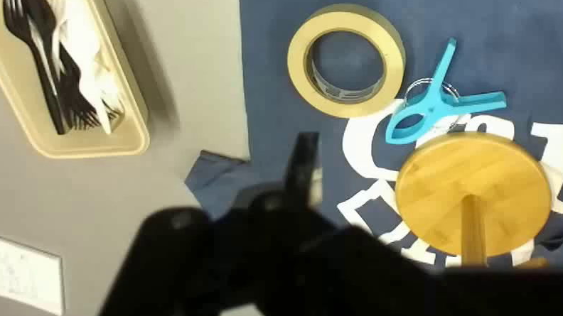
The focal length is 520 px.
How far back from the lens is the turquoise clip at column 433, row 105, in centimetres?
50.1 cm
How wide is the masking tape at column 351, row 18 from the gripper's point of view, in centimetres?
11.6 cm
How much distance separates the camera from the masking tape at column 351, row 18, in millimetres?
478 mm
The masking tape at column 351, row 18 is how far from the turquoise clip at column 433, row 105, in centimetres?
11.5 cm
